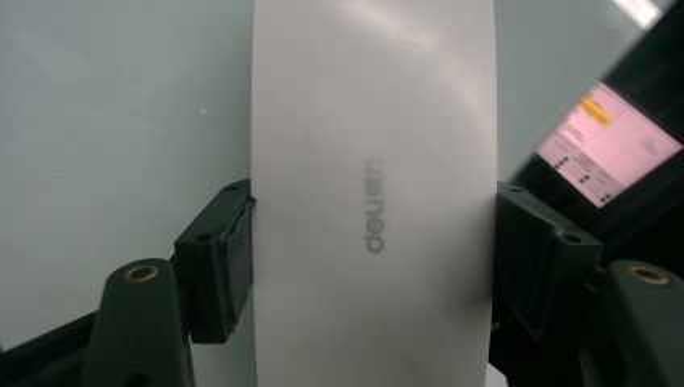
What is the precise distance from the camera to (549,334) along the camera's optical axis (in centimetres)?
7.6

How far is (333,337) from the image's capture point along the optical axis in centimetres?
9.3

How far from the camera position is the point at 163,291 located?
0.207 feet

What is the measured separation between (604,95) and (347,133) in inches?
65.49

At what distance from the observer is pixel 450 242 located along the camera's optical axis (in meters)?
0.09

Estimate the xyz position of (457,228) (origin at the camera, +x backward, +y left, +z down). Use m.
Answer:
(-0.092, -0.031, 0.009)

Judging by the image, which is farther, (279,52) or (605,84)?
(605,84)

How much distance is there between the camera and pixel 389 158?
92 mm

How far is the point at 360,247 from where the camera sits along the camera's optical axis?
9.2cm

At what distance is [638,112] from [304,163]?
1.69 metres

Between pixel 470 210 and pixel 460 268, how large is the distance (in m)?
0.02

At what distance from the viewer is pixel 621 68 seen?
172.5cm

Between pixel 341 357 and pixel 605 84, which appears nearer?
pixel 341 357

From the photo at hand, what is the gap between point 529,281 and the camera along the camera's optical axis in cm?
8.0

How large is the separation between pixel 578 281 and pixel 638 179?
1.66 meters

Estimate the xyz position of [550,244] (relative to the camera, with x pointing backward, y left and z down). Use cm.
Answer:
(-7.4, -4.5, 1.1)

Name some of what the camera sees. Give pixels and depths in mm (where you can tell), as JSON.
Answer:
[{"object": "eraser", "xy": [371, 194], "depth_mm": 92}, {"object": "board", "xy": [121, 121]}]
